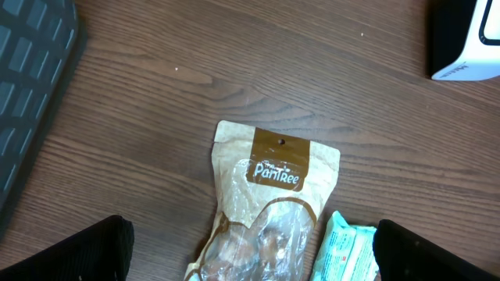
[request] Shift the hand to face the teal packet: how much over and up or down?
[1] left: 11.0 cm, up: 18.2 cm
[2] left: 11.0 cm, down: 18.2 cm
[3] right: 11.0 cm, down: 18.2 cm
[4] right: 11.0 cm, up: 18.2 cm
[reply] 3
[request] So if I just push forward from here, do I pass within 4 cm of the PanTree snack pouch located at <276, 168>?
[1] Yes
[2] No
[reply] 2
[request] Work out how far the teal packet is from the camera's viewpoint.
[1] 6.1 cm
[2] 13.3 cm
[3] 28.9 cm
[4] 62.8 cm
[reply] 3
[request] Measured only along the gripper's pointing direction, how far away from the fingertips is the PanTree snack pouch located at <276, 168>?
[1] 17.1 cm
[2] 26.1 cm
[reply] 1
